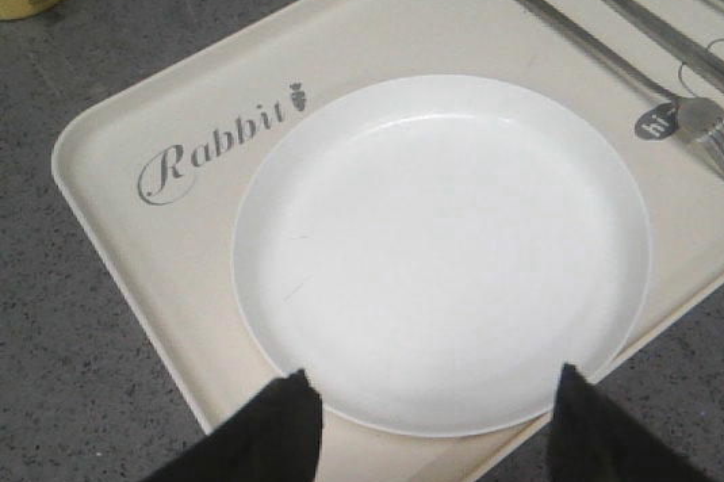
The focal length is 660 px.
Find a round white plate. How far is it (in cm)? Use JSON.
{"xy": [443, 233], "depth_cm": 31.3}
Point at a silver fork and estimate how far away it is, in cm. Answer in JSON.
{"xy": [705, 122], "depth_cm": 33.1}
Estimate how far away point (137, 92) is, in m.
0.35
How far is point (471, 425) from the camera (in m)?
0.26
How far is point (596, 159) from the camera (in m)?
0.32
